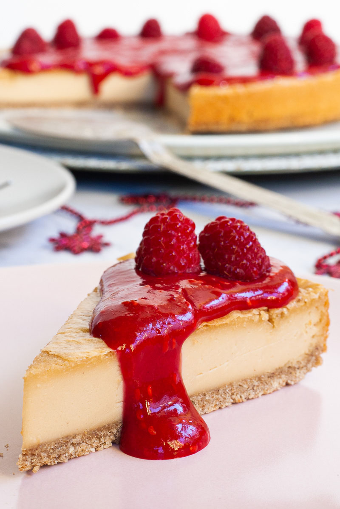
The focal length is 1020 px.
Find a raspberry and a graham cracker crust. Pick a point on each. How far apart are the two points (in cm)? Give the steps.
Raspberry: pixel (232, 250), depth ≈ 32.5 cm
Graham cracker crust: pixel (200, 401), depth ≈ 32.6 cm
Gap in the image plane ≈ 4.9 cm
Depth gap = 32.6 - 32.5 = 0.1 cm
Distance = √(gap in the image plane² + depth gap²) = √(4.9² + 0.1²) = 4.9 cm
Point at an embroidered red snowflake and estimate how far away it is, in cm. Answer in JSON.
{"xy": [79, 239], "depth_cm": 42.5}
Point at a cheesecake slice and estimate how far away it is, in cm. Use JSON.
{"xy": [206, 371], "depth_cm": 33.0}
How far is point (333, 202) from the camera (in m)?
0.488
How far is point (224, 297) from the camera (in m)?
0.321
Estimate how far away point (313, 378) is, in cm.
33.7
